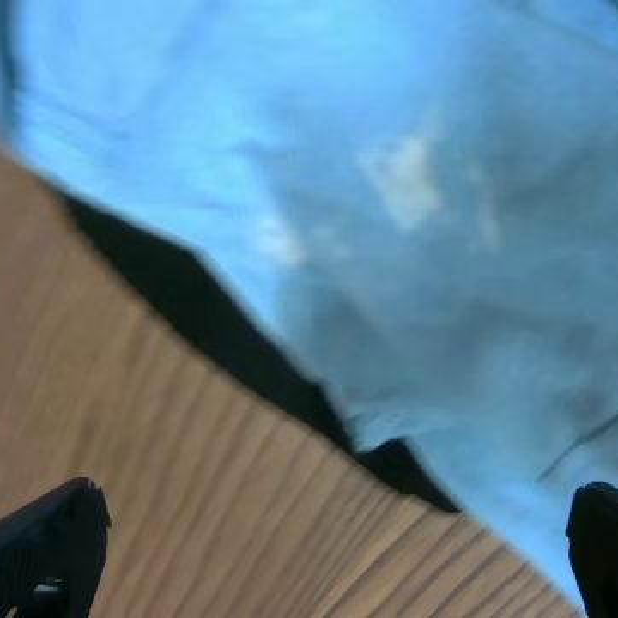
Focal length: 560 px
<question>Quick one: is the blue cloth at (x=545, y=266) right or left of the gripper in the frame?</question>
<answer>Right</answer>
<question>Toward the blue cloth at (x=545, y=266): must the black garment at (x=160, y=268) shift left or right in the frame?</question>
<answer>Right</answer>
